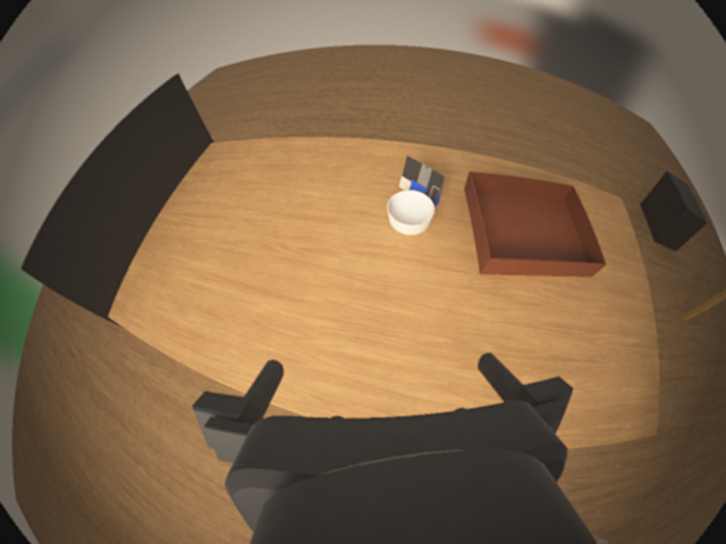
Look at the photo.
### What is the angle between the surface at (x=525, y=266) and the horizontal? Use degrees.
89°

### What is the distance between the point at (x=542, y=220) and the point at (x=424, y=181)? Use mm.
260 mm

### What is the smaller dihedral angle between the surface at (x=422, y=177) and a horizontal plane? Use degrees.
74°

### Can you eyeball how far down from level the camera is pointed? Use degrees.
62°

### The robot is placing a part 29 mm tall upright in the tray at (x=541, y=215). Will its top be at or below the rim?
yep

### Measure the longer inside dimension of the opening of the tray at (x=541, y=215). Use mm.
251 mm

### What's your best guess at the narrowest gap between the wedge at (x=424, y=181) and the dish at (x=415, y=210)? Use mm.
9 mm

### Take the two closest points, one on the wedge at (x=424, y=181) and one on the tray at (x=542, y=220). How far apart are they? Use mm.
58 mm

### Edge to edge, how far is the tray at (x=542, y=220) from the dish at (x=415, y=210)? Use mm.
75 mm

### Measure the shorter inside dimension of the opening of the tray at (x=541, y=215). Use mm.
191 mm

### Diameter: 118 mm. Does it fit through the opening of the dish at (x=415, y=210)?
nope

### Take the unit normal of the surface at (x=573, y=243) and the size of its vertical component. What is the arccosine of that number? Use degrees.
1°

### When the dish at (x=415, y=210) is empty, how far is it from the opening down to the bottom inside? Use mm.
25 mm

